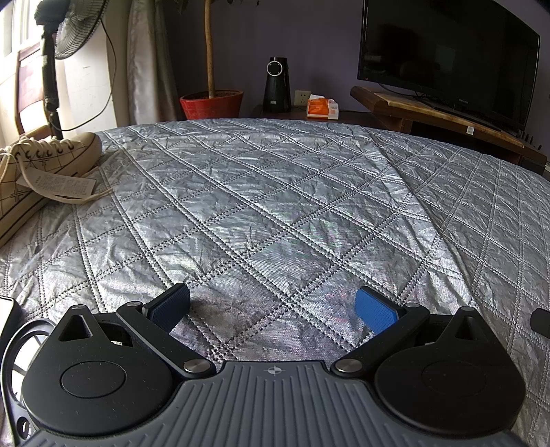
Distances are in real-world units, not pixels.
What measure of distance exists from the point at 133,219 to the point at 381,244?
0.221 m

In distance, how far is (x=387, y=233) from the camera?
20.9 centimetres

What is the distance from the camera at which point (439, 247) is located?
0.192 meters

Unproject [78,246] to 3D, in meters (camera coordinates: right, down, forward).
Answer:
(-0.179, 0.013, 0.184)

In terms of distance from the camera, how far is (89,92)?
748 mm

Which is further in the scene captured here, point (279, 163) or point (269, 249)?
point (279, 163)

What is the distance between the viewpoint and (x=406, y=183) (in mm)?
282

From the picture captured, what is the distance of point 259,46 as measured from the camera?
3.402 ft

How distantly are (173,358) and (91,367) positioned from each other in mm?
26

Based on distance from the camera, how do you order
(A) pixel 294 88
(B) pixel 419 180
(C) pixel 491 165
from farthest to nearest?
(A) pixel 294 88 > (C) pixel 491 165 > (B) pixel 419 180

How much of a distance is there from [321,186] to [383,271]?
0.123 metres

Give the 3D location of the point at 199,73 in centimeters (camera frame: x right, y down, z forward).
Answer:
(-37.2, -78.3, 106.4)

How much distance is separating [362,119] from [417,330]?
115.3 centimetres

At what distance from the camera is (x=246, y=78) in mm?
1133

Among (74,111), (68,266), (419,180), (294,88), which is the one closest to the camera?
(68,266)

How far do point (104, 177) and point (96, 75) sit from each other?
0.865 metres

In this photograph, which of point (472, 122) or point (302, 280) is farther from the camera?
point (472, 122)

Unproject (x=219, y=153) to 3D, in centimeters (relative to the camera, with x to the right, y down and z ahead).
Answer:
(-7.6, -10.7, 33.8)

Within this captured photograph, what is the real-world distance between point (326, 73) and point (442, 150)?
0.971 metres

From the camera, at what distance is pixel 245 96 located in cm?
118.1

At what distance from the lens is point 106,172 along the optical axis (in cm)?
29.8

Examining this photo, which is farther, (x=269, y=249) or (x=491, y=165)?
(x=491, y=165)

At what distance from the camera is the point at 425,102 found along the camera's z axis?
2.941 ft
